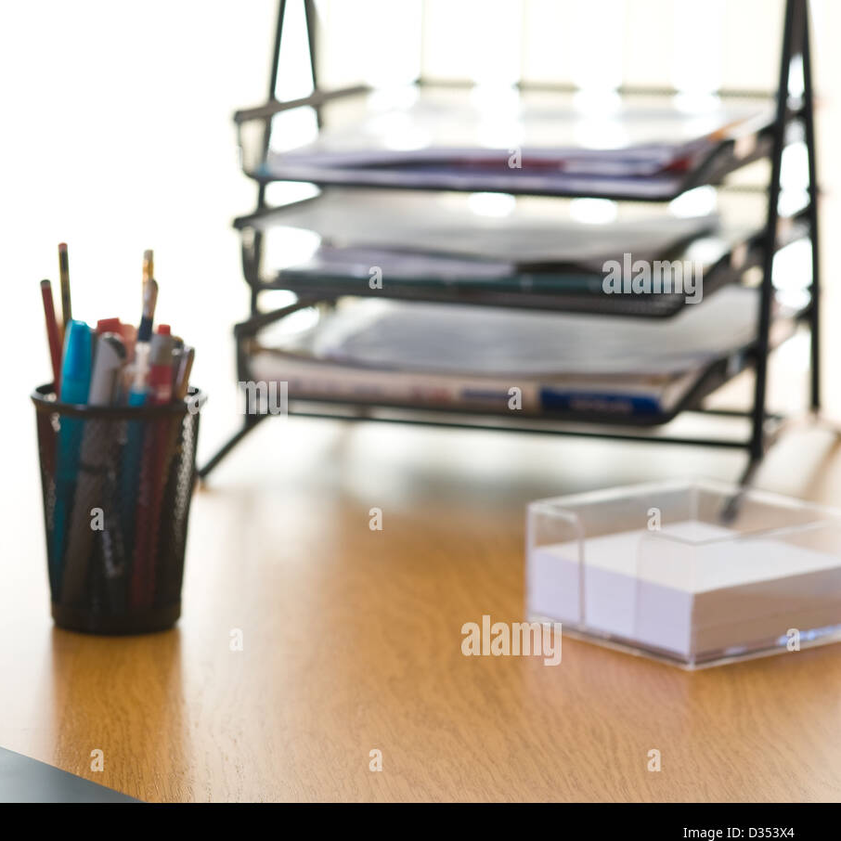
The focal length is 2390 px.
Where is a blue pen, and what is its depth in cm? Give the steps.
Pixel: (69, 440)
Edges: (55, 597), (79, 319)
Apparent size = √((79 - 55)² + (597 - 319)²) = 279 px
Real size ≈ 12.0 cm
Depth = focal length × real size / apparent size = 2390 × 12.0 / 279 = 102.8 cm
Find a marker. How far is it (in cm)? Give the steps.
Pixel: (93, 472)
Edges: (76, 601), (112, 333)
Apparent size = √((112 - 76)² + (601 - 333)²) = 270 px
Real size ≈ 11.6 cm
Depth = focal length × real size / apparent size = 2390 × 11.6 / 270 = 102.7 cm
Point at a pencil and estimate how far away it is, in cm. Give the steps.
Pixel: (52, 333)
Edges: (45, 280), (59, 394)
Apparent size = √((59 - 45)² + (394 - 280)²) = 115 px
Real size ≈ 5.1 cm
Depth = focal length × real size / apparent size = 2390 × 5.1 / 115 = 106.0 cm
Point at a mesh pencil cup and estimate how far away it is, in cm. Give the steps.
Pixel: (117, 511)
Edges: (115, 633), (117, 407)
Apparent size = √((117 - 115)² + (633 - 407)²) = 226 px
Real size ≈ 9.8 cm
Depth = focal length × real size / apparent size = 2390 × 9.8 / 226 = 103.6 cm
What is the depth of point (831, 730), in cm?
93.4
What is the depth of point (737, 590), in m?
1.006
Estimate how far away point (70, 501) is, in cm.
103.4
